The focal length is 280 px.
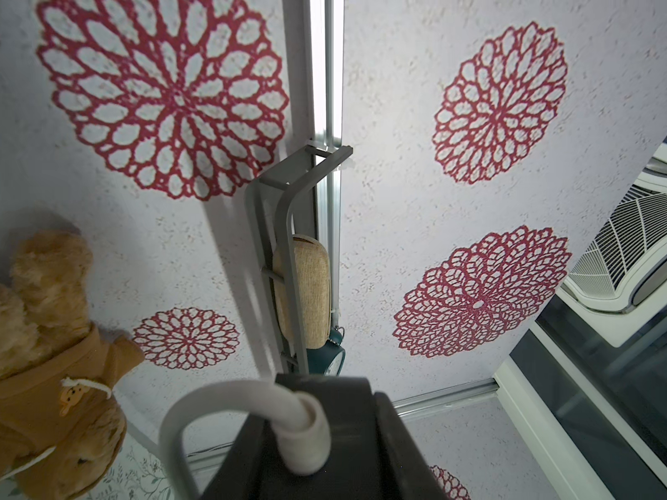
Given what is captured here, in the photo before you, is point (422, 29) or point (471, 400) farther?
point (471, 400)

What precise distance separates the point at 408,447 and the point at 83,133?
362 millimetres

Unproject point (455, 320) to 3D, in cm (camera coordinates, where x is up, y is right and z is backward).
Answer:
(-14.8, 27.2, -63.2)

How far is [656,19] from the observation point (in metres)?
0.313

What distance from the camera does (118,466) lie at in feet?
1.543

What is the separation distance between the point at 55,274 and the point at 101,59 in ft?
0.675

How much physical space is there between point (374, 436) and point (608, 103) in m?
0.502

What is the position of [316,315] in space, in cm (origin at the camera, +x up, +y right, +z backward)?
(-6.6, -2.0, -30.4)

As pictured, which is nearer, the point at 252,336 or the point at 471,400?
the point at 252,336

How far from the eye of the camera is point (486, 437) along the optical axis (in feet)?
2.695

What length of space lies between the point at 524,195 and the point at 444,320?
0.296m

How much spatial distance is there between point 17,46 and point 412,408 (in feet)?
3.313

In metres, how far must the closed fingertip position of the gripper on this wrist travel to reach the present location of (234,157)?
0.286

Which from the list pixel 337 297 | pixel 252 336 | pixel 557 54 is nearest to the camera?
pixel 557 54

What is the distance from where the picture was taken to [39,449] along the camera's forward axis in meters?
0.296

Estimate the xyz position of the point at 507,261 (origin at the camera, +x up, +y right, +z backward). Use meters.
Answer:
(-0.019, 0.328, -0.534)

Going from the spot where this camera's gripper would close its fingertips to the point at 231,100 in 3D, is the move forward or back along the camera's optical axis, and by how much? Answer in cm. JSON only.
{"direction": "forward", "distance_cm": 18.3}

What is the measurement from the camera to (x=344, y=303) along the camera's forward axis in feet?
1.681

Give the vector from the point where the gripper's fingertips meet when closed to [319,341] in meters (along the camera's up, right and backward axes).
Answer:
(-0.055, -0.016, -0.246)

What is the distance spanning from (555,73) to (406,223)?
0.235 metres

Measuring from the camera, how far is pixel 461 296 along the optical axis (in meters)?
0.577

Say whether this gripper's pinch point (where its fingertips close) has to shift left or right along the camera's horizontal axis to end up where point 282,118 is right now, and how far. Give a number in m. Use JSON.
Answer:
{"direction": "left", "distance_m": 0.054}

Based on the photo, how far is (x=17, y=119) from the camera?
24.8cm

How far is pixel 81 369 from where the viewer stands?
32.8 centimetres

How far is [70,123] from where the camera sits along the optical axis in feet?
0.852

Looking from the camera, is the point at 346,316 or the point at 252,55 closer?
the point at 252,55

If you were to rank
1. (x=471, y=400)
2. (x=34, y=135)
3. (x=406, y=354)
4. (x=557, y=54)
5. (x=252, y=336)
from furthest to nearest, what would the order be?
1. (x=471, y=400)
2. (x=406, y=354)
3. (x=252, y=336)
4. (x=557, y=54)
5. (x=34, y=135)
